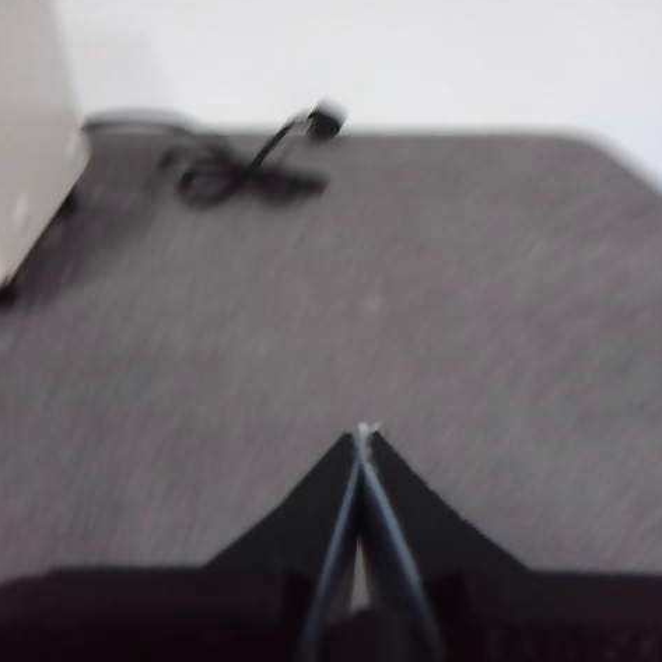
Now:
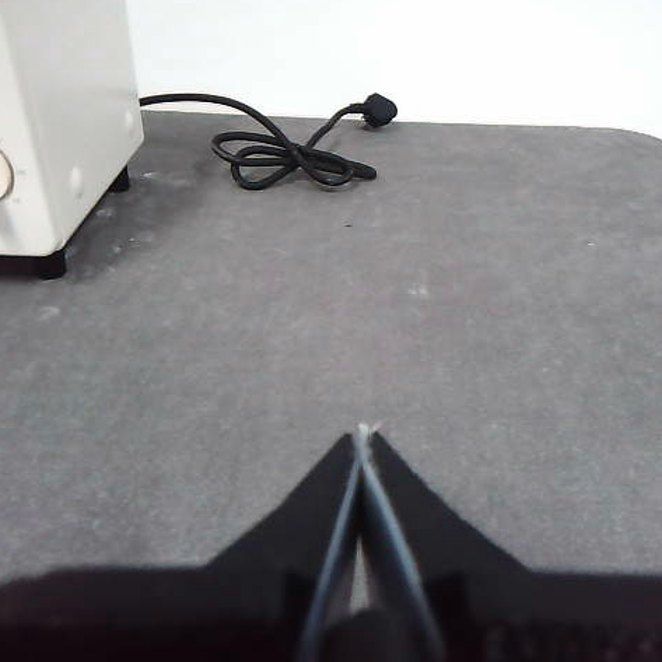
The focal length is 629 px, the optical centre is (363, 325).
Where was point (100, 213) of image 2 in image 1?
[47, 240]
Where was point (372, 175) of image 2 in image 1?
[320, 190]
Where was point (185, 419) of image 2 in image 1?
[147, 442]
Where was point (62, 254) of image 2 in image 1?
[10, 285]
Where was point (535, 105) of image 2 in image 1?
[476, 115]
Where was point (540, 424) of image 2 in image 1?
[494, 426]
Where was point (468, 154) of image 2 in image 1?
[414, 165]
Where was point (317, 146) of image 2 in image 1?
[265, 160]
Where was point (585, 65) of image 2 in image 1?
[522, 75]
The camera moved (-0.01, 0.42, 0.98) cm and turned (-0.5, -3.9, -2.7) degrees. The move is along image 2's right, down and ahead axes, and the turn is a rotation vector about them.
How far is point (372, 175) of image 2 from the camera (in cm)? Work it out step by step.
Match in image 1: (320, 190)
Lens distortion: small
Corrected for the turn = (320, 190) rotated by (0.5, 3.9, 2.7) degrees = (369, 184)
Parallax in y = 184 - 175 = 9 px, too small to triangulate
Depth: about 58.4 cm
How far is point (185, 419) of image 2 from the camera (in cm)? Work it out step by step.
Match in image 1: (147, 442)
Lens distortion: small
Corrected for the turn = (147, 442) rotated by (0.5, 3.9, 2.7) degrees = (189, 425)
Parallax in y = 425 - 419 = 6 px, too small to triangulate
Depth: about 30.4 cm
